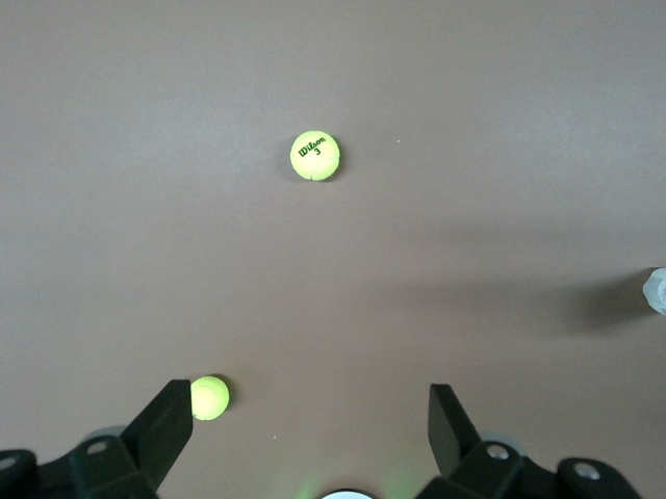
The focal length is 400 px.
Tell me how far the end effector's fingertips are from the ball at (315, 151).
42.8 cm.
